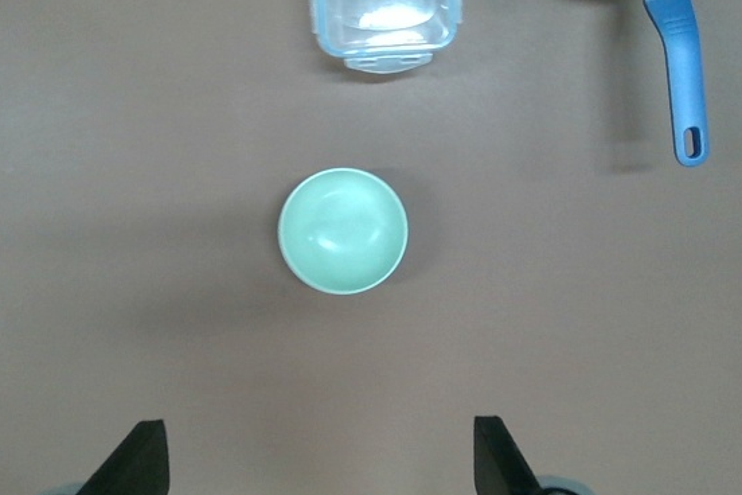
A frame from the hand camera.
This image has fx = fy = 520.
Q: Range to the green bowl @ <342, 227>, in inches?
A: 22.9in
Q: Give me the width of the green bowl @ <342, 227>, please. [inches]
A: 5.5in
